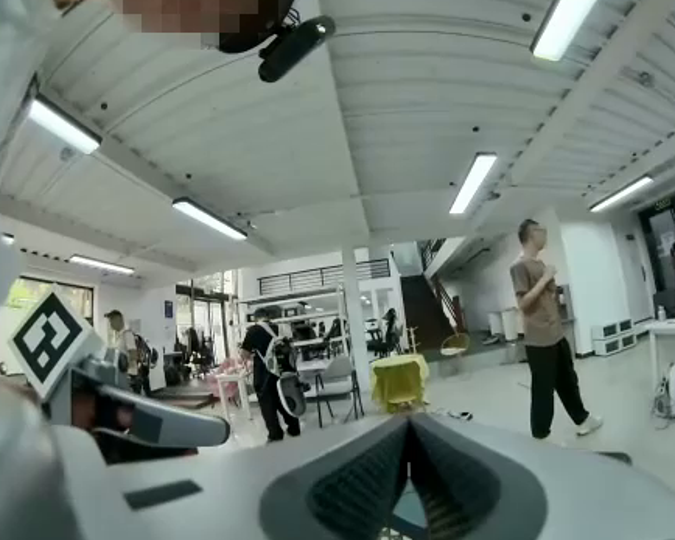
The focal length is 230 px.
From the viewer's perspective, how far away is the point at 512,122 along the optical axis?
1723mm

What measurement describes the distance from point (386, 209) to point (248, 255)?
2907mm

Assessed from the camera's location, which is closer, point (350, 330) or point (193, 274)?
point (350, 330)

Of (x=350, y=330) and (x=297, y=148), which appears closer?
(x=297, y=148)

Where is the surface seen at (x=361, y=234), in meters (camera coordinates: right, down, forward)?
(0.429, -0.666, 4.355)

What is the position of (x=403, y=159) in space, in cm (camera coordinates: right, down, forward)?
(68.8, -127.1, 249.0)

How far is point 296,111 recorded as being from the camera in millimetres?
1859

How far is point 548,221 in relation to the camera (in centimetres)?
310.8

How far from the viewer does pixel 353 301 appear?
4.220 meters

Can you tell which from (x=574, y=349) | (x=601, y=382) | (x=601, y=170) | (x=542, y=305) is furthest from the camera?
(x=574, y=349)

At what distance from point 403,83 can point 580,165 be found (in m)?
2.823

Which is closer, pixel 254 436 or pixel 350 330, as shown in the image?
pixel 254 436

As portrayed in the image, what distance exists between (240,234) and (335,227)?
1.615 m

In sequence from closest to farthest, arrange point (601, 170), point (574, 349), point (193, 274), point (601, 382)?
point (601, 382), point (601, 170), point (574, 349), point (193, 274)

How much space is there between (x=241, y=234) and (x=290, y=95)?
6.121 feet

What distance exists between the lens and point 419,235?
4.264m

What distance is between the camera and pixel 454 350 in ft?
11.572

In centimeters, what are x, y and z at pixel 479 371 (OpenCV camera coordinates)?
(245.4, 181.0, 337.7)

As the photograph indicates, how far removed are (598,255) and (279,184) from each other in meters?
5.255

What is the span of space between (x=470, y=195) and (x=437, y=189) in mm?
626

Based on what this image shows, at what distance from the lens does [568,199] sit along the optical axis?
9.460ft

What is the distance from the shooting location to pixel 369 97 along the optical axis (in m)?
1.730

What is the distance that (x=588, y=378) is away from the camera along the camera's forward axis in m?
1.602
